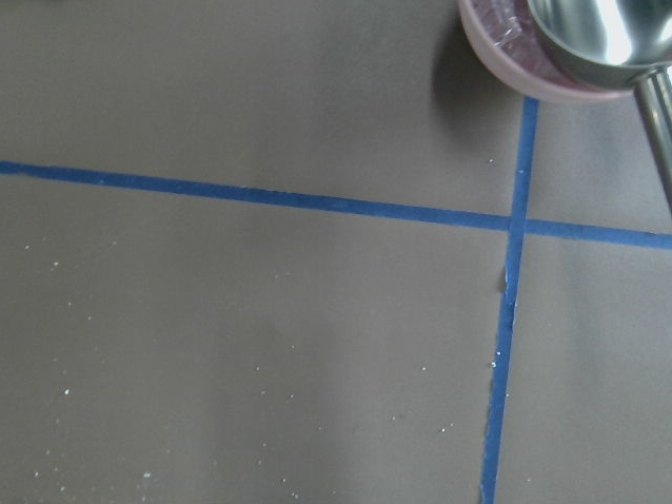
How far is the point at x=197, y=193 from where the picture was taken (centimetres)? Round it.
About 34 centimetres.
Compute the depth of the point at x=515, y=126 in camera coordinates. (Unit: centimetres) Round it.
It's roughly 33 centimetres from the lens.
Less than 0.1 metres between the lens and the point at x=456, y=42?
nope
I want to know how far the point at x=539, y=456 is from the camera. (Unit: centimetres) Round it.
Its depth is about 33 centimetres.
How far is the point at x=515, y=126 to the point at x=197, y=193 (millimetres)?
~223 millimetres
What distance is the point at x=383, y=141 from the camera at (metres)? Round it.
The depth is 0.33 metres.
